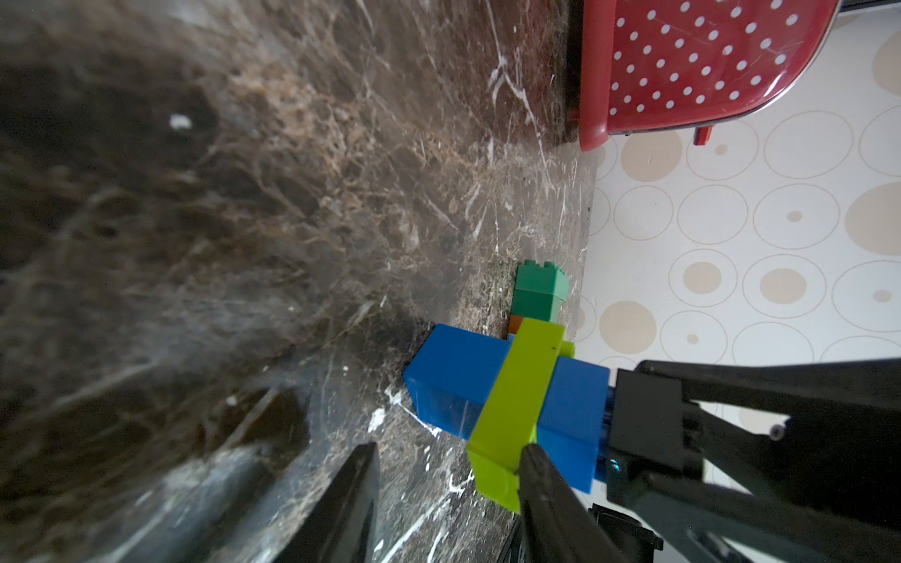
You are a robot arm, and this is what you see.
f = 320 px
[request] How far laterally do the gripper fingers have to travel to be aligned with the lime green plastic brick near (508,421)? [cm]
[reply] right by 2.1 centimetres
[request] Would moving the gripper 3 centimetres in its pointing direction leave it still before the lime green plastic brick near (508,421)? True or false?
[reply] false
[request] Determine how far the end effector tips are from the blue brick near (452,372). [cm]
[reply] roughly 3.8 centimetres
